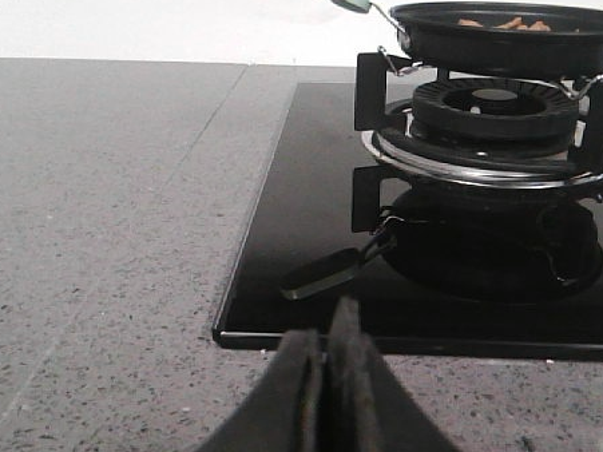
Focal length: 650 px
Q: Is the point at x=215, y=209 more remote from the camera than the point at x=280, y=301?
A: Yes.
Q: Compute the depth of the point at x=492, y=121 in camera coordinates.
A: ~0.393 meters.
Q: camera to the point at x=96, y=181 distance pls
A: ~0.405 meters.
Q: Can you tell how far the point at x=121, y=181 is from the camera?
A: ~0.405 meters.
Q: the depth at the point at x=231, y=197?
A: ~0.383 meters.
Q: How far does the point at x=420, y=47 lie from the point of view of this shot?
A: ~0.392 meters.
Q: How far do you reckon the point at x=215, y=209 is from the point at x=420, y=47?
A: ~0.156 meters.
